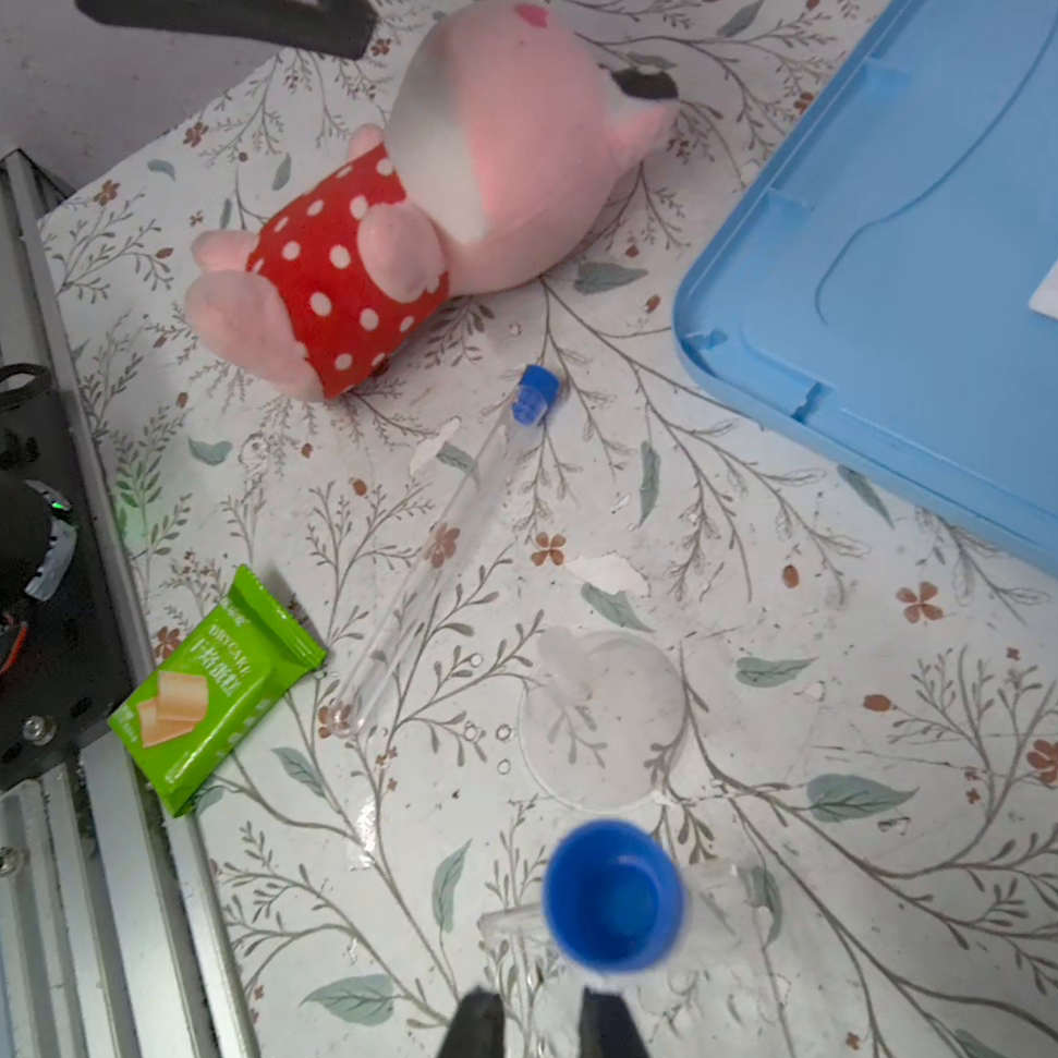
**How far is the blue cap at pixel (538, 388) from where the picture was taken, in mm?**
298 mm

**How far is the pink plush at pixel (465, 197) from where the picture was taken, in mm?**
267 mm

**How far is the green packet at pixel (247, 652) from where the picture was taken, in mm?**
287 mm

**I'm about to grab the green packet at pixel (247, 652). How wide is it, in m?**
0.046 m

